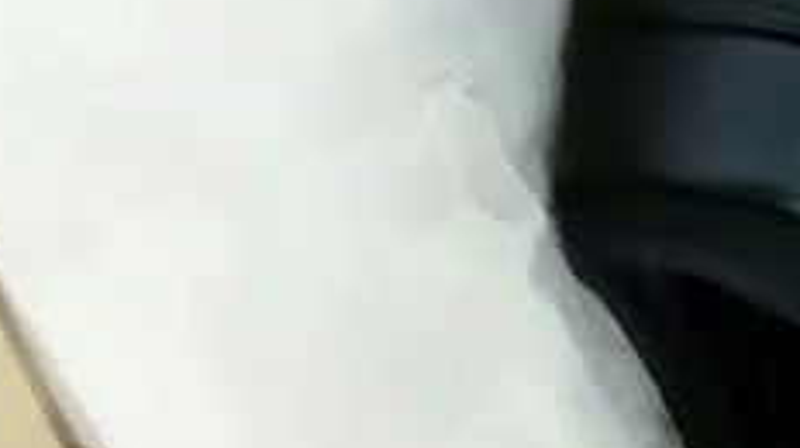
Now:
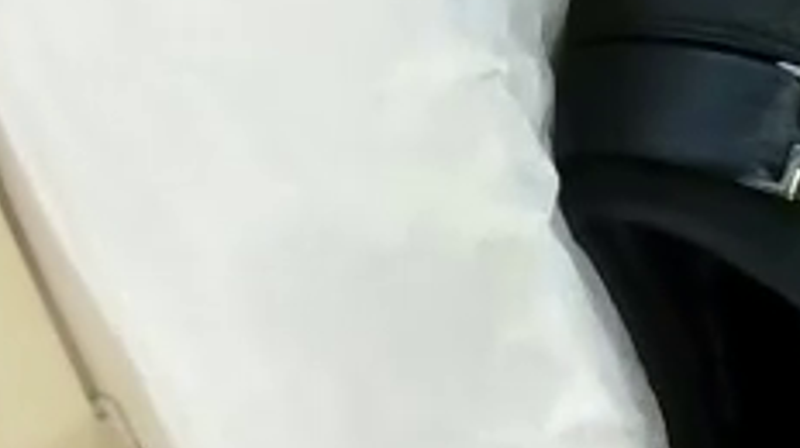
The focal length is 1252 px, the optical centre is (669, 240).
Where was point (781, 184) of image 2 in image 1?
out of view
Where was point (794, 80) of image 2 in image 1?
out of view
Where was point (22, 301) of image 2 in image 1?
out of view
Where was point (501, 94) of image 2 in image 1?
[463, 98]
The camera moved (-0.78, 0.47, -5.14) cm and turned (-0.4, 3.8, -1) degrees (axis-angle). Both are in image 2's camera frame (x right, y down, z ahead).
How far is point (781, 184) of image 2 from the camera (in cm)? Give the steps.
Same point in image 1: out of view, so can't triangulate
Estimated depth ~ 22.3 cm
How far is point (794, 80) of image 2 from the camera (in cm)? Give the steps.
Same point in image 1: out of view, so can't triangulate
Estimated depth ~ 22.4 cm
